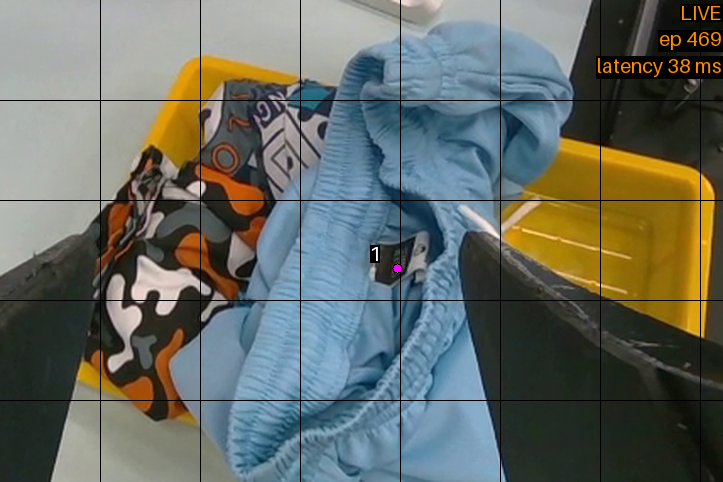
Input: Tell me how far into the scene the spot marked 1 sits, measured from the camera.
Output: 14.4 inches
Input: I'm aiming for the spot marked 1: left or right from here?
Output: right
